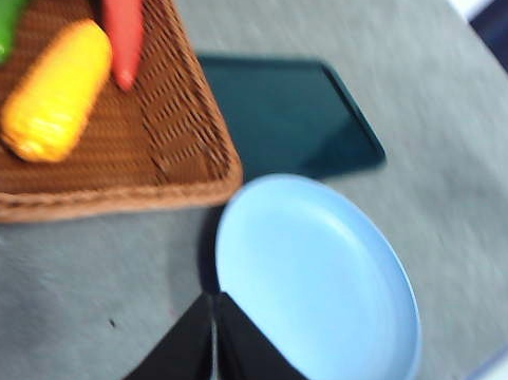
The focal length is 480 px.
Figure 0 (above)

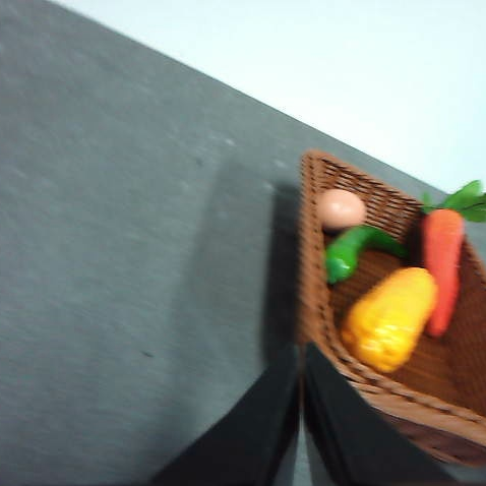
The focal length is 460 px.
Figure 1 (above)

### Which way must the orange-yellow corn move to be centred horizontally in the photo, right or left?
left

